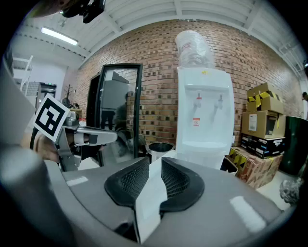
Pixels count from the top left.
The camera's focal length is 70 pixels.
- Between the dispenser at (x=204, y=111) and the point at (x=143, y=94), what's the distance?
a) 9 inches
b) 49 inches
c) 28 inches
d) 15 inches
- c)
- please estimate depth for the dispenser at (x=204, y=111)
a) 13 inches
b) 20 inches
- a)
- For this photo, is the point at (x=146, y=64) or the point at (x=209, y=130) closer to the camera?
a) the point at (x=146, y=64)
b) the point at (x=209, y=130)
- b)
- Tell which is farther away: the point at (x=143, y=94) or the point at (x=107, y=73).
a) the point at (x=143, y=94)
b) the point at (x=107, y=73)
- a)
- Find the distance between the point at (x=153, y=139) and the camera.
a) 60 inches
b) 32 inches
c) 18 inches
d) 109 inches
- b)
- Say the depth of the point at (x=96, y=138).
a) 13 inches
b) 5 inches
c) 8 inches
- b)
